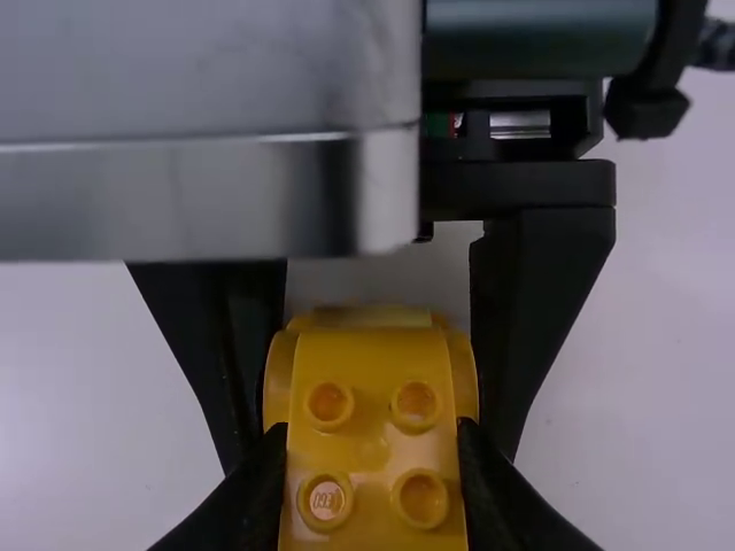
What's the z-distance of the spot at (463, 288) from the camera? 0.158 meters
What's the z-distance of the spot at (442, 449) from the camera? 0.080 meters
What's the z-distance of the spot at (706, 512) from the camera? 0.122 meters
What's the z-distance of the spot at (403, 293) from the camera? 0.158 meters
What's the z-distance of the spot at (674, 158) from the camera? 0.188 meters
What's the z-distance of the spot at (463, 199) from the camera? 0.084 meters
